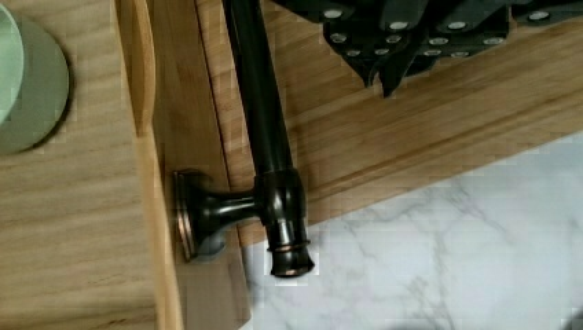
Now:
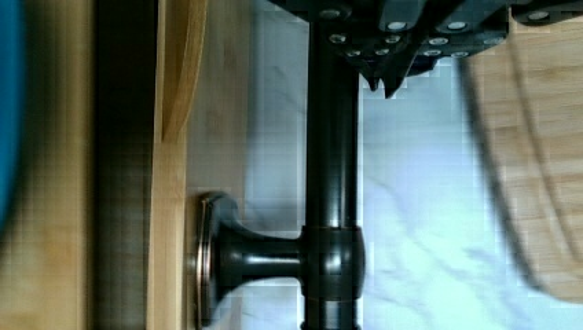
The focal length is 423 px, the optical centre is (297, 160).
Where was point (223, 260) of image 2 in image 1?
moved
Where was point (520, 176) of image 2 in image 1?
hidden
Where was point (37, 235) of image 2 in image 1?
out of view
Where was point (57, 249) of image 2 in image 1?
out of view
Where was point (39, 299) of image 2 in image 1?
out of view
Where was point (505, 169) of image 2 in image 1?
hidden
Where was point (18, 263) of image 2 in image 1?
out of view
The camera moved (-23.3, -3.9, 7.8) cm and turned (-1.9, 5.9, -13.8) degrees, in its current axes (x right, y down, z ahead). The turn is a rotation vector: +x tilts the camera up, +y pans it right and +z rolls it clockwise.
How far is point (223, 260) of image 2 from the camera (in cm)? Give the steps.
Match in image 1: it moved, so can't triangulate
Depth ≈ 13.5 cm
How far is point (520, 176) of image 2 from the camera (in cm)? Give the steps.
Match in image 1: hidden, so can't triangulate
Depth ≈ 24.1 cm
